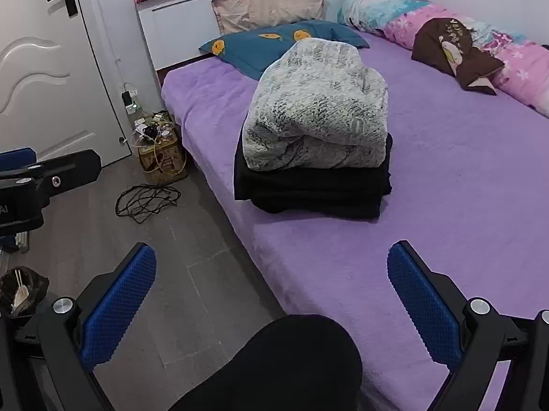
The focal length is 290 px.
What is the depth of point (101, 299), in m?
0.070
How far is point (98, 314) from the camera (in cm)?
6.4
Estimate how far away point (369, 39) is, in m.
1.431
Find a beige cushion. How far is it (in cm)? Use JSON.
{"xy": [247, 4], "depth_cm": 138.1}
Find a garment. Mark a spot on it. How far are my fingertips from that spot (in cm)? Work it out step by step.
Where the fingertips would meet: at (278, 247), depth ≈ 12.9 cm
Garment: at (341, 191), depth ≈ 52.0 cm
Ahead = object depth - fingertip depth = 52.0 - 12.9 = 39.1 cm
Right of the fingertips ≈ 11.9 cm
Down from the fingertips ≈ 0.9 cm
Straight-line distance = √(ahead² + right² + down²) = √(39.1² + 11.9² + 0.9²) = 40.9 cm
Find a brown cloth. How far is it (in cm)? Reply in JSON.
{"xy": [443, 45], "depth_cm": 100.9}
